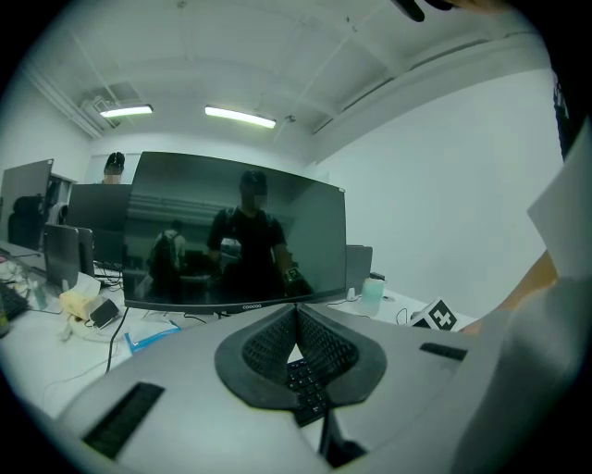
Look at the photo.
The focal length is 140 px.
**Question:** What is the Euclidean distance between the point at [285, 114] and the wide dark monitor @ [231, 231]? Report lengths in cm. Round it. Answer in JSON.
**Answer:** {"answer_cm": 382}

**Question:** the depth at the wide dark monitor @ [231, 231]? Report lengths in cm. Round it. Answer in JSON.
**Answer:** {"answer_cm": 31}

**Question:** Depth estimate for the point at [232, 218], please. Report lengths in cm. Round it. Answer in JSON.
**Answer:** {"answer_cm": 31}

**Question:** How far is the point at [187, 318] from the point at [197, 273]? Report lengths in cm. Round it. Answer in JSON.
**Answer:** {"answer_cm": 24}

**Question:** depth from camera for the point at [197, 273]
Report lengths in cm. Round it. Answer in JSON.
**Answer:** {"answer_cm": 27}

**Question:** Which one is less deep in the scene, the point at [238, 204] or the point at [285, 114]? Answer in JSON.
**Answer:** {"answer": "point at [238, 204]"}

